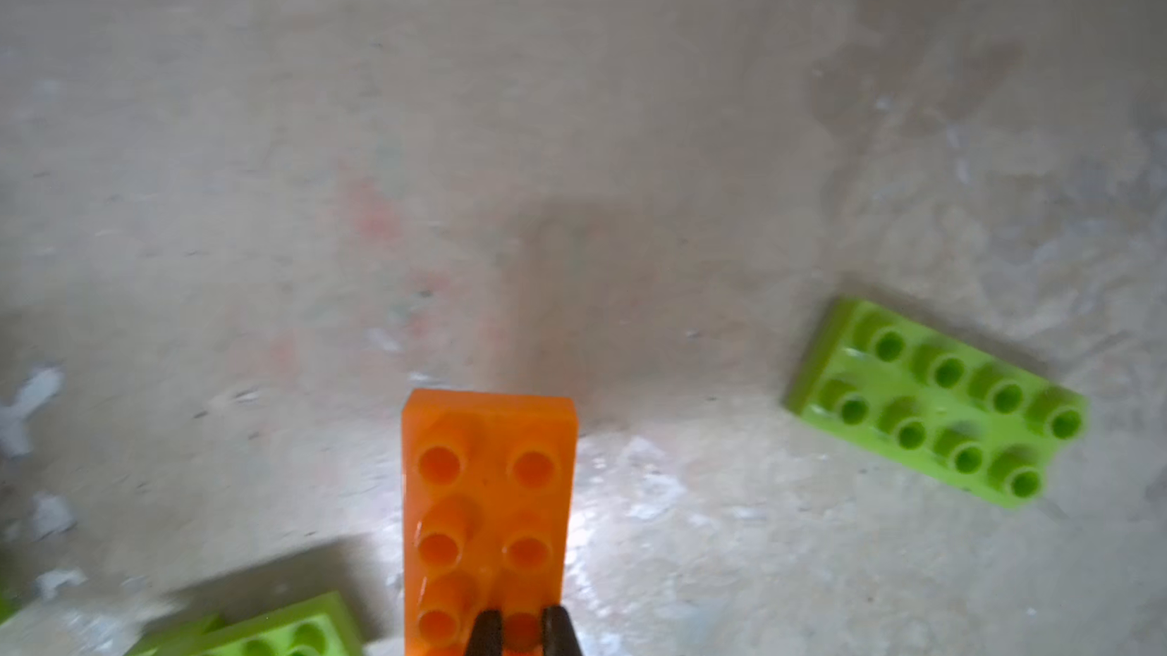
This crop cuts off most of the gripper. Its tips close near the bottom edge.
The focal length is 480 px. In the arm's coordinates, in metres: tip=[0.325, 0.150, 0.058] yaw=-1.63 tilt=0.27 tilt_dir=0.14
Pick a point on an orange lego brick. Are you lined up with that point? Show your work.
Orange lego brick: at (486, 501)
Spot straight below the gripper: (527, 511)
Offset right in the picture ~ -0.006 m
Offset up in the picture ~ 0.028 m
Picture right, in the arm's axes = (cos(yaw), sin(yaw)) = (cos(-1.63), sin(-1.63)) = (-0.059, -0.998)
Picture up, in the arm's axes = (-sin(yaw), cos(yaw)) = (0.998, -0.059)
Move = offset right * picture right + offset up * picture up = -0.006 * (-0.059, -0.998) + 0.028 * (0.998, -0.059) = (0.028, 0.004) m
New position = tip + move = (0.325, 0.150) + (0.028, 0.004) = (0.353, 0.154) m
Length of the move = sqrt(0.028**2 + 0.004**2) = 0.028 m
Lined up (within 0.02 m)? 0.028 >= 0.02, so no
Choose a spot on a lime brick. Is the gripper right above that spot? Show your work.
Lime brick: at (941, 402)
Spot straight below the gripper: (527, 511)
Offset right in the picture ~ 0.105 m
Offset up in the picture ~ 0.036 m
Picture right, in the arm's axes = (cos(yaw), sin(yaw)) = (cos(-1.63), sin(-1.63)) = (-0.059, -0.998)
Picture up, in the arm's axes = (-sin(yaw), cos(yaw)) = (0.998, -0.059)
Move = offset right * picture right + offset up * picture up = 0.105 * (-0.059, -0.998) + 0.036 * (0.998, -0.059) = (0.030, -0.107) m
New position = tip + move = (0.325, 0.150) + (0.030, -0.107) = (0.355, 0.043) m
Length of the move = sqrt(0.030**2 + (-0.107)**2) = 0.111 m
Lined up (within 0.02 m)? 0.111 >= 0.02, so no
